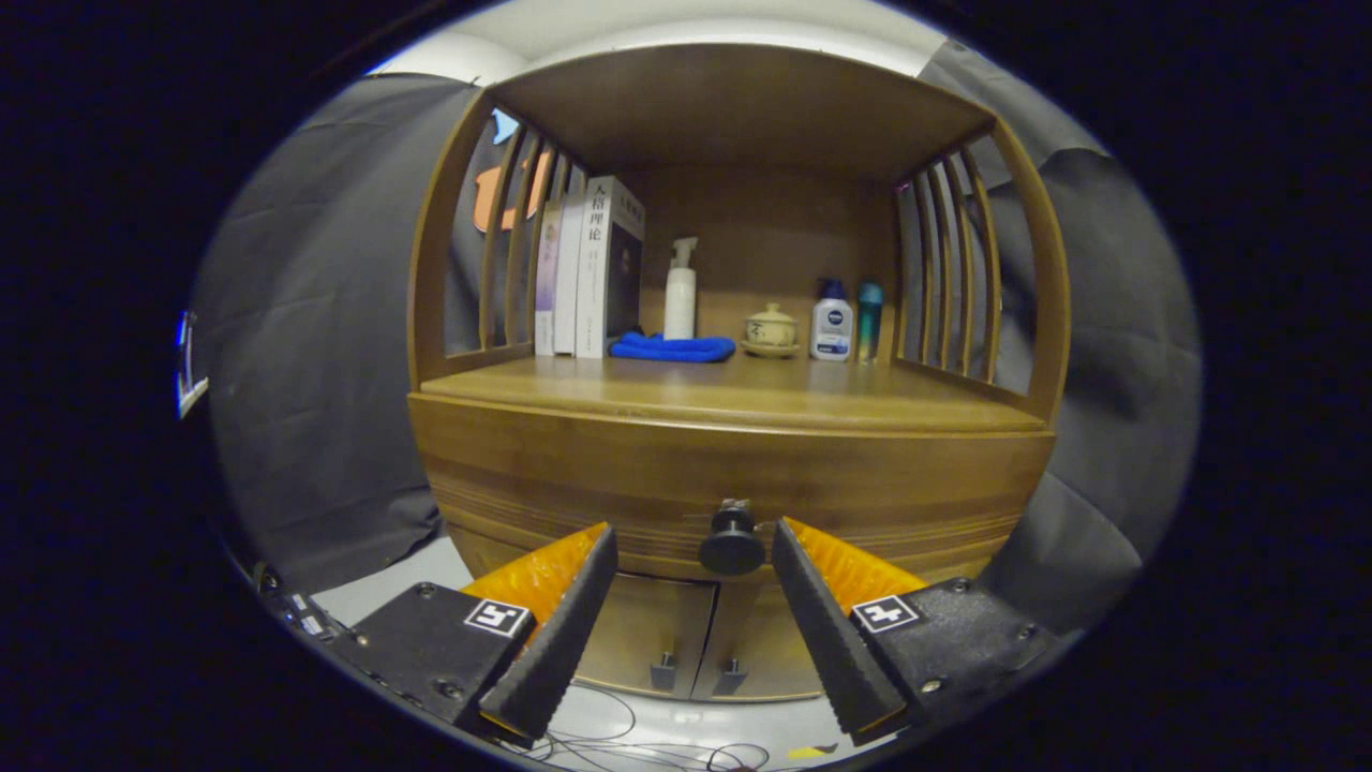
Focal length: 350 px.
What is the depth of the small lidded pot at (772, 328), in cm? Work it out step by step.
True span ≈ 7.4 cm
Opposite edges: (745, 330), (798, 330)
Apparent span = 798 - 745 = 53 px
Depth = focal length × true span / apparent span = 350 × 7.4 / 53 = 48.9 cm
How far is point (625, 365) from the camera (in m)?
0.360
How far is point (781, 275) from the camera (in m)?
0.508
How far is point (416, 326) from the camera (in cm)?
20.8
